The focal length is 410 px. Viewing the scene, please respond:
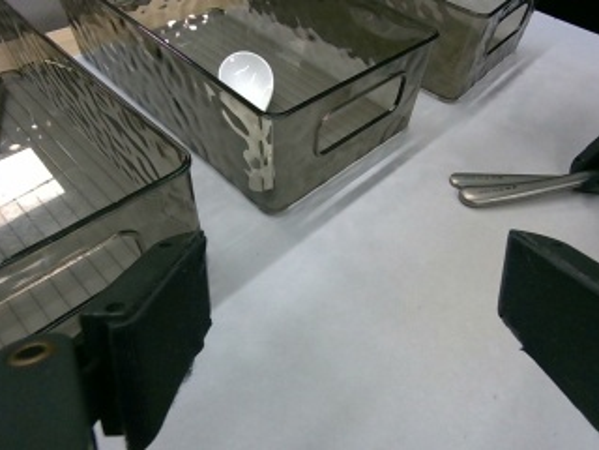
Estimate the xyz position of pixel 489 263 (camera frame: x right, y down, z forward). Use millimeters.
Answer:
(117, 24, 242)

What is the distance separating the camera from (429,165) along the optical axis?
0.29 m

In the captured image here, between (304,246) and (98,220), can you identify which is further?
(304,246)

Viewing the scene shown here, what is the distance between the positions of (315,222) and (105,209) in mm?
130

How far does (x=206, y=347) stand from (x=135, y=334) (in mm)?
146

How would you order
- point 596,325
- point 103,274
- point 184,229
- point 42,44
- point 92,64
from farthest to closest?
1. point 92,64
2. point 42,44
3. point 103,274
4. point 184,229
5. point 596,325

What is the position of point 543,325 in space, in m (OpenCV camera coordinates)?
(0.051, 0.021, 0.082)

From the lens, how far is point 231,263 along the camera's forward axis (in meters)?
0.24

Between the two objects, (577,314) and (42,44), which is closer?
(577,314)

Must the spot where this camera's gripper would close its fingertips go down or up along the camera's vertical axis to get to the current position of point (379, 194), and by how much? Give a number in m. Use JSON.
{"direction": "up", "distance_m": 0.029}

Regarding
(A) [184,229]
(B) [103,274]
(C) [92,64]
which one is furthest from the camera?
(C) [92,64]

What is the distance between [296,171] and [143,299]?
0.591ft

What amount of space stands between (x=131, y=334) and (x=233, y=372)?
0.14 m

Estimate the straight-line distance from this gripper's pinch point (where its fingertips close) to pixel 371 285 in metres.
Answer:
0.12

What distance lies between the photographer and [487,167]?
0.30 metres

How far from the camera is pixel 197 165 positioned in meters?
0.28

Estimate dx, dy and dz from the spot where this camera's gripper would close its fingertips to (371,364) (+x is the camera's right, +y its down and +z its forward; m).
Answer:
(0.020, 0.062, 0.088)

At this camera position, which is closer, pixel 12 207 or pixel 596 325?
pixel 596 325

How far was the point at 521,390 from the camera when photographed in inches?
7.63

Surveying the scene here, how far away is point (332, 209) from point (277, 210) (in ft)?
0.12

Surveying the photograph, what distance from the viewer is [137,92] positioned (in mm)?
311

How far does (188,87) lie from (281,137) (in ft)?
0.24

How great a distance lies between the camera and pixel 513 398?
0.19 meters

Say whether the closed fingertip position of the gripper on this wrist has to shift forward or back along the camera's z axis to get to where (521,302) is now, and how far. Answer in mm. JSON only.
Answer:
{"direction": "back", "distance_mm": 24}

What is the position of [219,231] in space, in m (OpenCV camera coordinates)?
(-0.048, 0.004, 0.250)

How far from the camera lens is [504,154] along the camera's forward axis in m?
0.31

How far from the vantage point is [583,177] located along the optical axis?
0.28 metres
